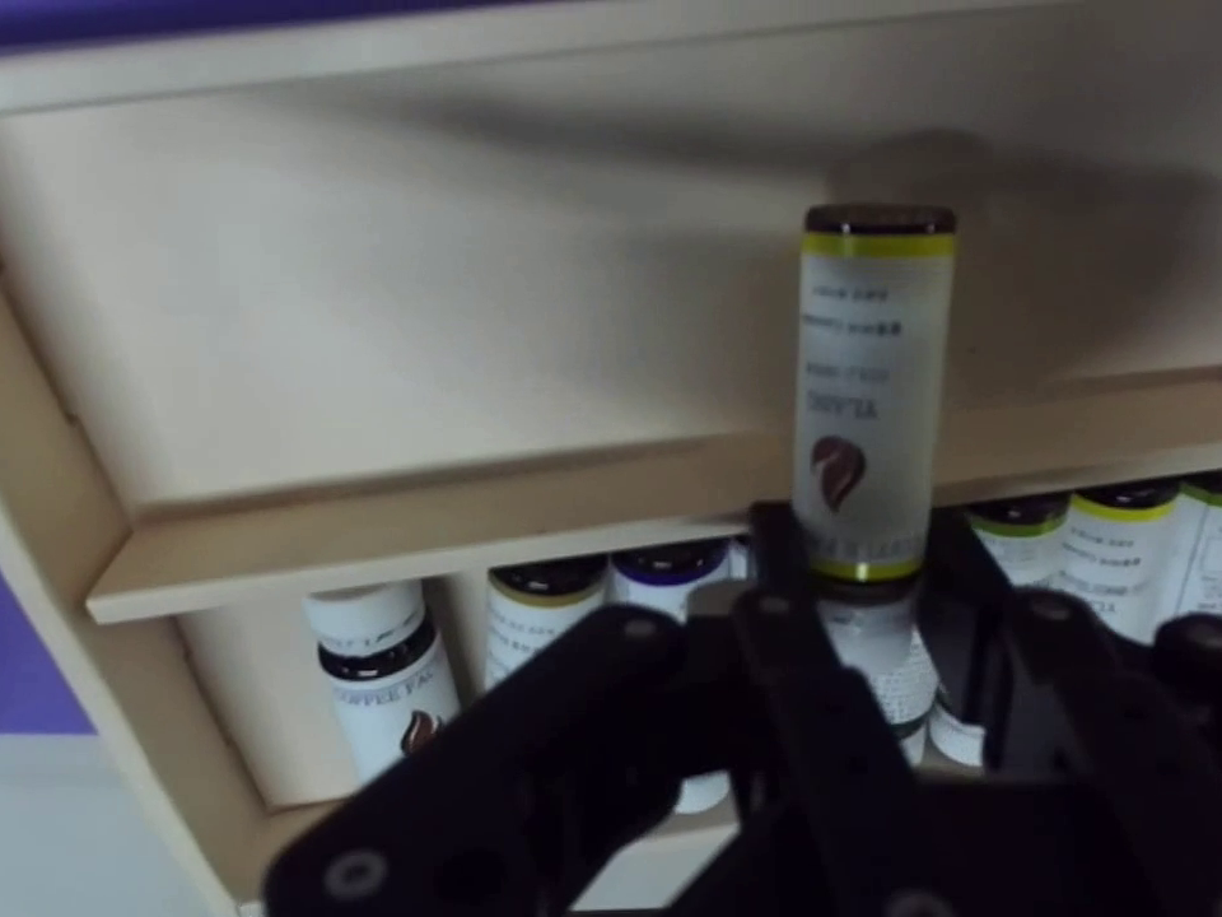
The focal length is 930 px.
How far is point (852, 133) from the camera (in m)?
0.164
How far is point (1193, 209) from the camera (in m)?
0.180
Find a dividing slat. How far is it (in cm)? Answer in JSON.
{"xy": [1165, 424], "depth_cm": 19.1}
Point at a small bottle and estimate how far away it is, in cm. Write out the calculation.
Pixel: (385, 660)
Edges: (332, 690), (444, 652)
Size in pixels = √((444 − 332)² + (690 − 652)²) = 118 px
True size ≈ 2.3 cm
Depth = focal length × true size / size in pixels = 930 × 2.3 / 118 = 18.1 cm
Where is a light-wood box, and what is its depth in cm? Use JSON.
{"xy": [334, 322], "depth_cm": 16.9}
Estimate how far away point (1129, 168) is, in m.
0.174
